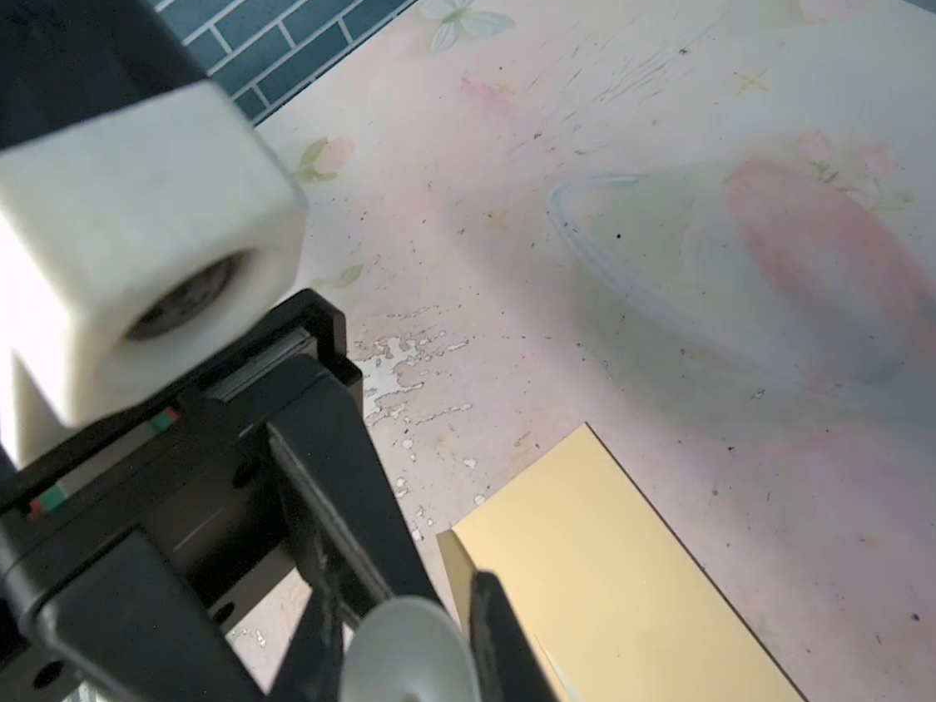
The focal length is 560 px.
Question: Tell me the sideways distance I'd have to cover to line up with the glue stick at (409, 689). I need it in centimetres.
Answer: Right by 0.2cm.

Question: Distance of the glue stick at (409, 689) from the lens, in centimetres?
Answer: About 8.0cm.

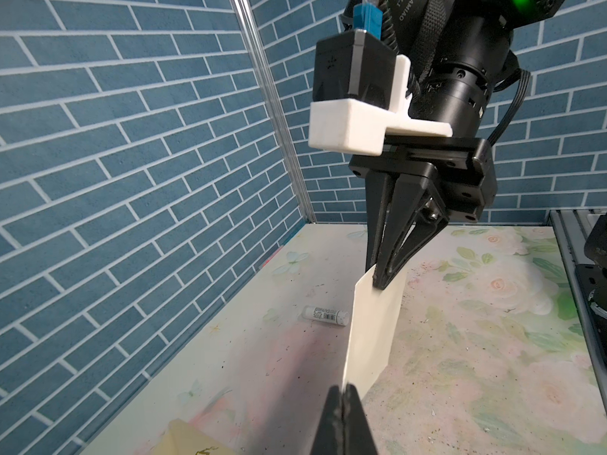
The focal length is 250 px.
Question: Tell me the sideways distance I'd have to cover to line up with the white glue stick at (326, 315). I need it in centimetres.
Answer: Left by 2.4cm.

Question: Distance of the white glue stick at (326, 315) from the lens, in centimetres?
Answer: About 51.2cm.

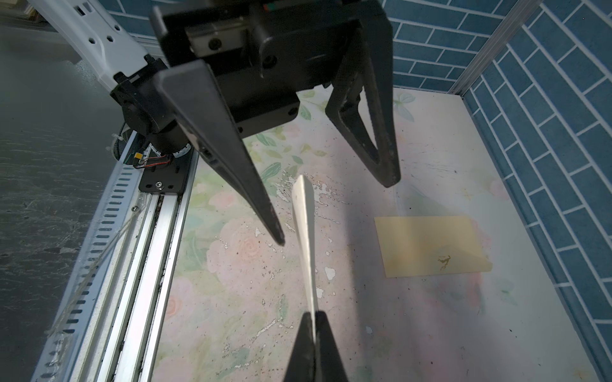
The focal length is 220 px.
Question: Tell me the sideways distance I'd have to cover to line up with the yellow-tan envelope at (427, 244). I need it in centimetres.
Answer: Right by 23.3cm.

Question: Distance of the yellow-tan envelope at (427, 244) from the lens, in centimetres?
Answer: About 42.6cm.

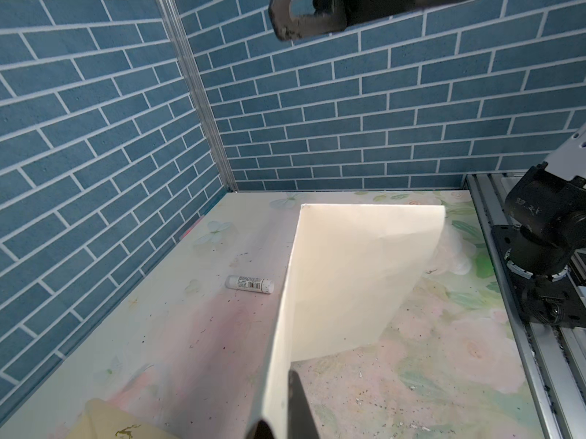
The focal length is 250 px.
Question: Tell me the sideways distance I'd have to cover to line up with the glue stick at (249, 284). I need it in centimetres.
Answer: Left by 6.0cm.

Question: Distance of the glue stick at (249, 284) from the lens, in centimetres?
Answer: About 48.3cm.

